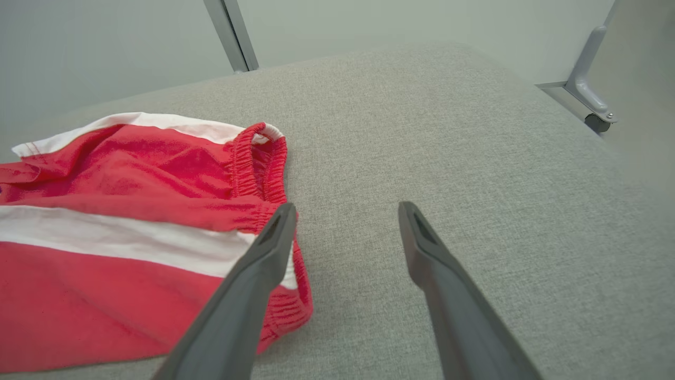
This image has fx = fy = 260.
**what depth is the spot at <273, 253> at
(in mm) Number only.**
82

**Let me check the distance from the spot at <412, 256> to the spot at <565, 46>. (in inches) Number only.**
40.0

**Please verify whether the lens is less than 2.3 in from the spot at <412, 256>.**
no

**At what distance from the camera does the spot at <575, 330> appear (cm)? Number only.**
14.1

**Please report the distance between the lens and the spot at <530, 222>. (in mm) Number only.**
181

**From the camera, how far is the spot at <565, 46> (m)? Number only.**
0.735

